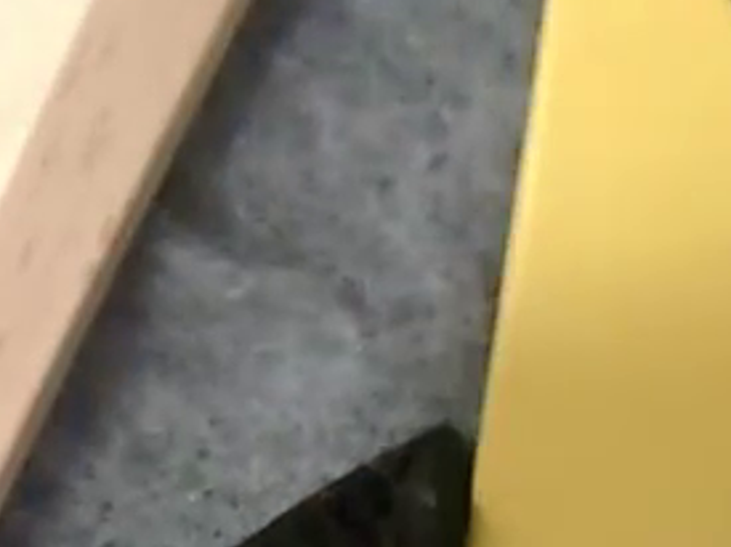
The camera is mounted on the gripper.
Input: Give me the range from the camera to the spot at pixel (x=556, y=253). A rough figure will do.
Output: about 25 centimetres
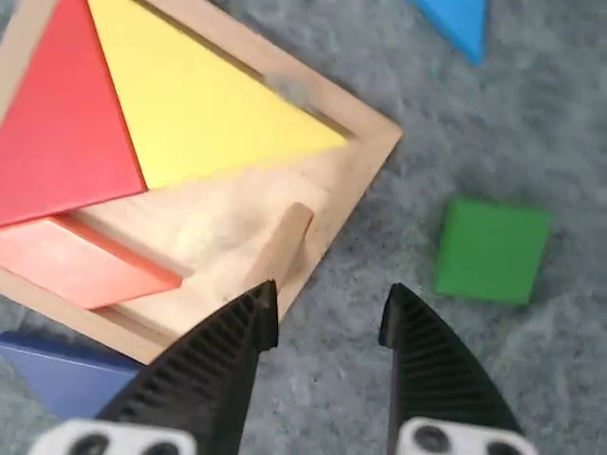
Input: Give me the range from the camera to the spot at pixel (x=433, y=236). A rough figure will do.
Output: about 16 centimetres
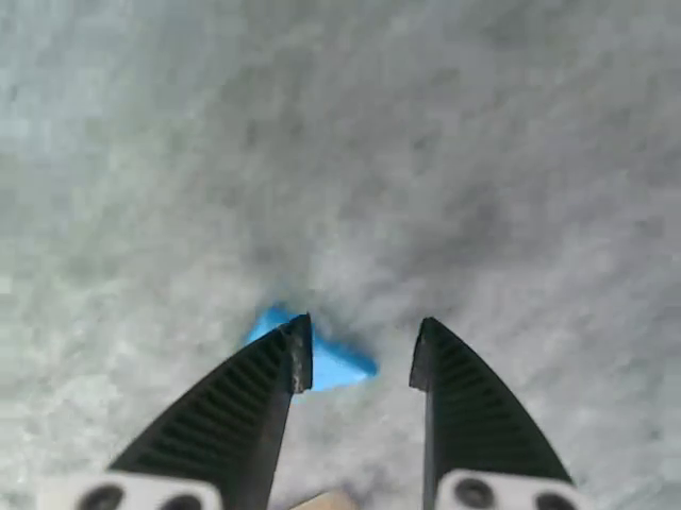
Input: Give me the range from the camera to the spot at pixel (x=411, y=402). A rough figure will do.
Output: about 14 centimetres
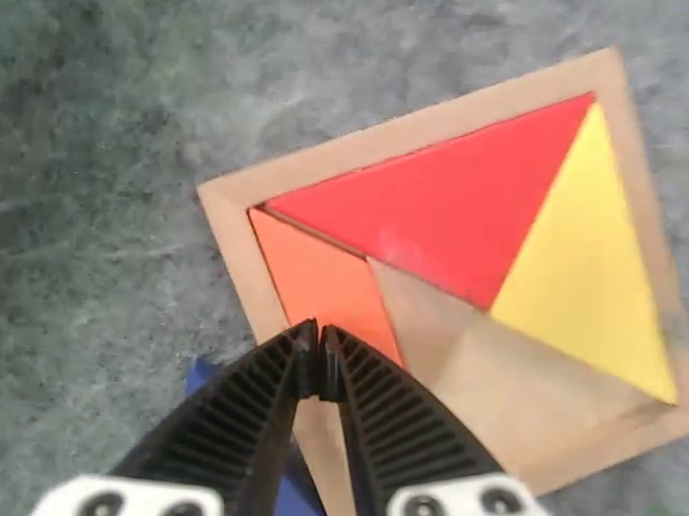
Input: Give me the range from the camera to the spot at pixel (x=588, y=160). A rough figure will do.
Output: about 15 centimetres
